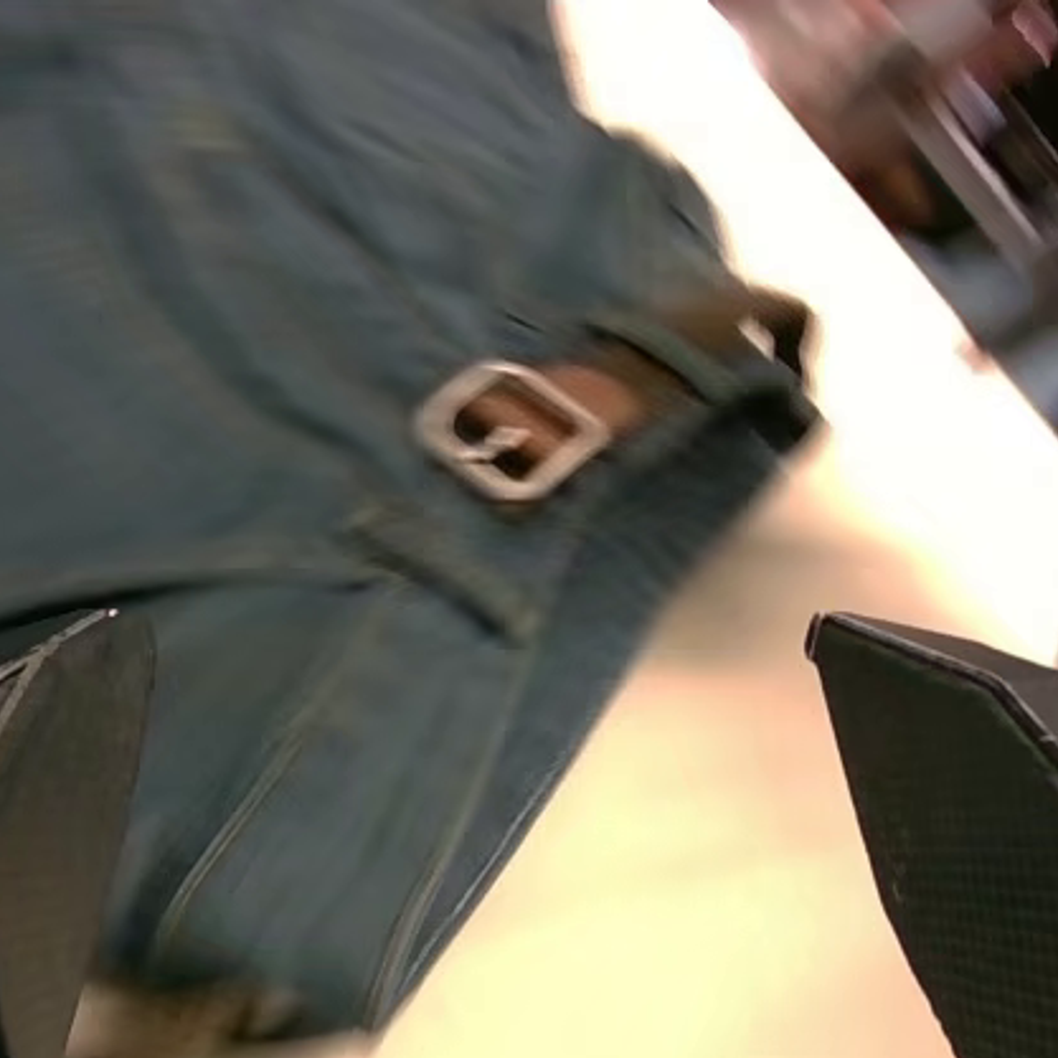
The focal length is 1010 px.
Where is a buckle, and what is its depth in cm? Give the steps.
Location: (493, 457)
Endpoints: (448, 380), (565, 478)
Span in pixels = √((565 − 448)² + (478 − 380)²) = 153 px
True span ≈ 4.4 cm
Distance from the camera = focal length × true span ÷ span in pixels = 1010 × 4.4 ÷ 153 = 29.0 cm
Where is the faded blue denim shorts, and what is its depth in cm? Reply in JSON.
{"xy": [234, 285], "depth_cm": 26.7}
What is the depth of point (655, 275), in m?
0.384
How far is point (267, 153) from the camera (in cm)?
29.9
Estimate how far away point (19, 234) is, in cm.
23.3
